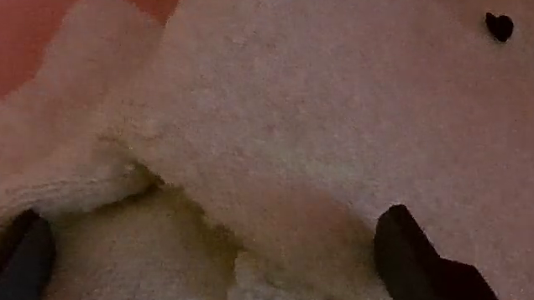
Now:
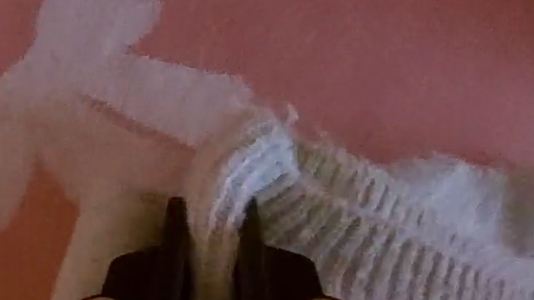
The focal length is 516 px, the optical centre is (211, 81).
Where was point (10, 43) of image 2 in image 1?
[10, 69]
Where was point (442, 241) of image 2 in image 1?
out of view
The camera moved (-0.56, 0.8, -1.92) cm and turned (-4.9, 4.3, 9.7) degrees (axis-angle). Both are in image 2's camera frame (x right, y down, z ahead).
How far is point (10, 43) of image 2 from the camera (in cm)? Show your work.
Same point in image 1: (10, 69)
Lens distortion: too large to triangulate
Depth ~ 16.0 cm
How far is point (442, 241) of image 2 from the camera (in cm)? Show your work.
Same point in image 1: out of view, so can't triangulate
Depth ~ 15.2 cm
